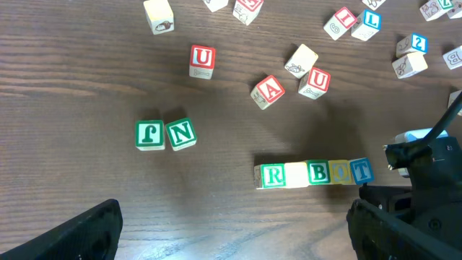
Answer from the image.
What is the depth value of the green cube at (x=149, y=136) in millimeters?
Roughly 261mm.

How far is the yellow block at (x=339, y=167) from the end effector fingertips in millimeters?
242mm away.

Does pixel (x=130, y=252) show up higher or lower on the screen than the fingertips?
Pixel (x=130, y=252) is lower in the 2D image.

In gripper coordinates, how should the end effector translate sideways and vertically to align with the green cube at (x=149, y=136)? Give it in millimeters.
It's 92mm to the left and 49mm down.

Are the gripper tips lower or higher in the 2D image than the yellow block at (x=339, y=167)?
In the 2D image, the gripper tips appear lower than the yellow block at (x=339, y=167).

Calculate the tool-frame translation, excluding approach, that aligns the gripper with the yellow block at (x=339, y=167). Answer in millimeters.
You'd move 135mm to the right and 99mm down.

